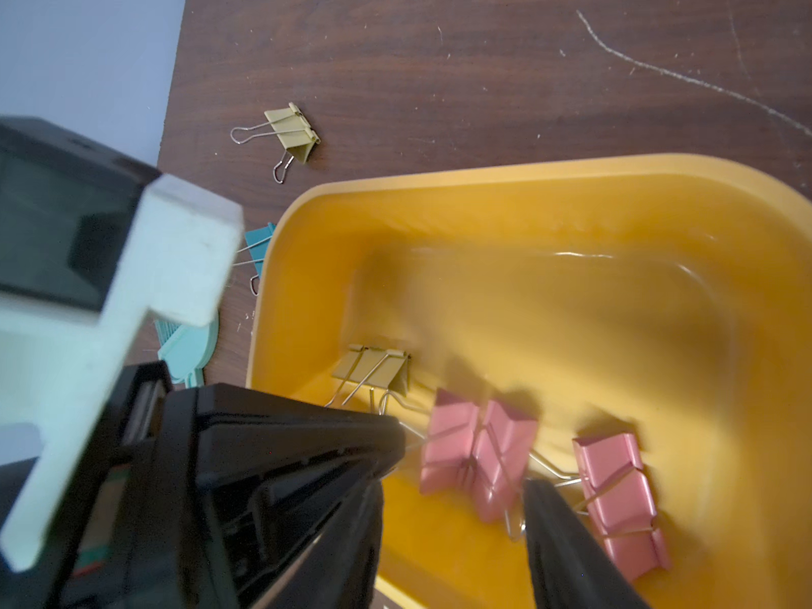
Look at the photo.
If a spotlight crossed the photo starting at the left edge, would it light the teal dustpan after or before lighting the centre? Format: JSON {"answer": "before"}
Is it correct to say that the pink clip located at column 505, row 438 sits farther from the camera than the teal dustpan? Format: JSON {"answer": "no"}
In a left-right flipped copy of this image, is the gripper to the right or left of the teal dustpan? Format: JSON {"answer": "left"}
Which would a lidar pulse from the camera bounce back from sooner: the teal dustpan or the pink clip? Format: JSON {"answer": "the pink clip"}
